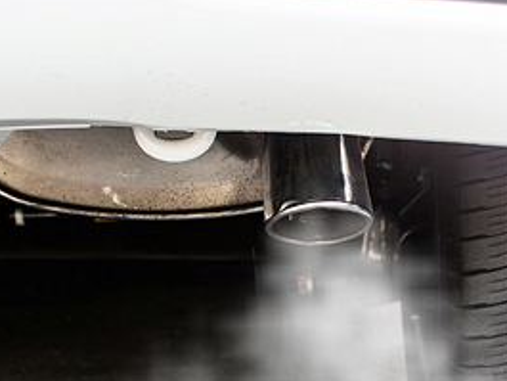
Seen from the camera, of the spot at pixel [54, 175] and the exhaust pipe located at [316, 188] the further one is the spot at pixel [54, 175].
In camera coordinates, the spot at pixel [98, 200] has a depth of 81 centimetres.
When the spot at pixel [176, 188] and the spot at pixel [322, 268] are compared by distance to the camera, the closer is the spot at pixel [176, 188].
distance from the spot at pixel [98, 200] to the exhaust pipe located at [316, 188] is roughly 22 centimetres
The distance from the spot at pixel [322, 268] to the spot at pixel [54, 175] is 40 centimetres.
